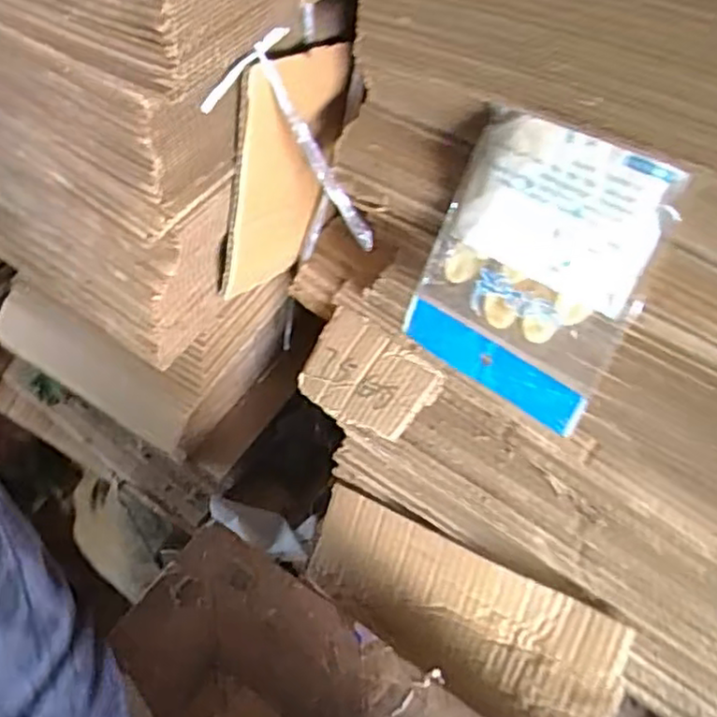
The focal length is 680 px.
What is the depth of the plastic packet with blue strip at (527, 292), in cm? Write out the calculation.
Edge pixels: (596, 136), (488, 388)
True span ≈ 17.3 cm
Span in pixels = √((596 - 488)² + (388 - 136)²) = 274 px
Distance from the camera = focal length × true span / span in pixels = 680 × 17.3 / 274 = 42.9 cm
